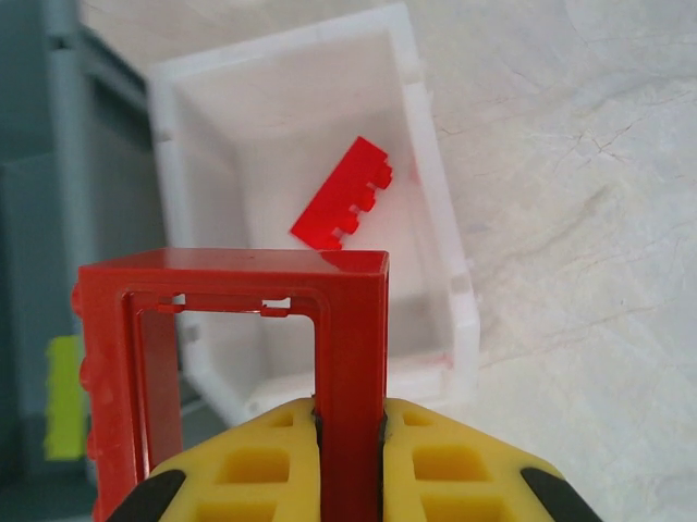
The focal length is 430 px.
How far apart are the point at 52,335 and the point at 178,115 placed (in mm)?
171

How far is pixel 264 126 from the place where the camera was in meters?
0.251

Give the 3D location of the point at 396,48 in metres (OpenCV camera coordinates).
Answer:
(0.023, -0.092, 0.182)

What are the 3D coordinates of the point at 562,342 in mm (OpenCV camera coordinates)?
(121, 44, 235)

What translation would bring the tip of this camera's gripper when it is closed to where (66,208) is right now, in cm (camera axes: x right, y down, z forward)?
(-9.9, -5.4, 5.7)

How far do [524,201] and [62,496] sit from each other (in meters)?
0.297

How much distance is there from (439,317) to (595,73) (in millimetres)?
170

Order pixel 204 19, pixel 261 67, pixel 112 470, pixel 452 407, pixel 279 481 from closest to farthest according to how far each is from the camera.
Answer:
pixel 279 481 < pixel 112 470 < pixel 261 67 < pixel 452 407 < pixel 204 19

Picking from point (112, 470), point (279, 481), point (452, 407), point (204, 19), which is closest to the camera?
point (279, 481)

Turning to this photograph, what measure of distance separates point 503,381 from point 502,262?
6.6 cm

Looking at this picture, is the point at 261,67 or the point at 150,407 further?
the point at 261,67

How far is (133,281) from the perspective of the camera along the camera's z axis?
0.258 ft

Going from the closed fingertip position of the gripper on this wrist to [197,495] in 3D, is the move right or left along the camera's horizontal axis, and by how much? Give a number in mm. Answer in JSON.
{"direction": "left", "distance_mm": 21}

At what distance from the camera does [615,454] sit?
22.5cm

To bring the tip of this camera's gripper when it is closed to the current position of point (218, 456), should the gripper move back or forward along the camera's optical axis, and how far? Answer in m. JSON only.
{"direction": "back", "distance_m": 0.025}

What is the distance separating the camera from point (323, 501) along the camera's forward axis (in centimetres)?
7.9

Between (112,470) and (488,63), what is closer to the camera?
(112,470)

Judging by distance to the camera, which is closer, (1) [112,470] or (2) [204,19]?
(1) [112,470]

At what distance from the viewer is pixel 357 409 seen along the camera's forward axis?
7.6 centimetres

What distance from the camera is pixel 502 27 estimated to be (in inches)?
10.15

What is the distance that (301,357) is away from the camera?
24.9 cm

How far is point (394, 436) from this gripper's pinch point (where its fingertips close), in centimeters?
2.3

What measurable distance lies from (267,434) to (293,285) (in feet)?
0.086

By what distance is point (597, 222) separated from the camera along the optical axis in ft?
0.786

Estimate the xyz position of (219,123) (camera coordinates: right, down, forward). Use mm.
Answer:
(-67, -76, 232)

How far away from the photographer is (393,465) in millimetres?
64

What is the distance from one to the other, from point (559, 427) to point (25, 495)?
11.49 inches
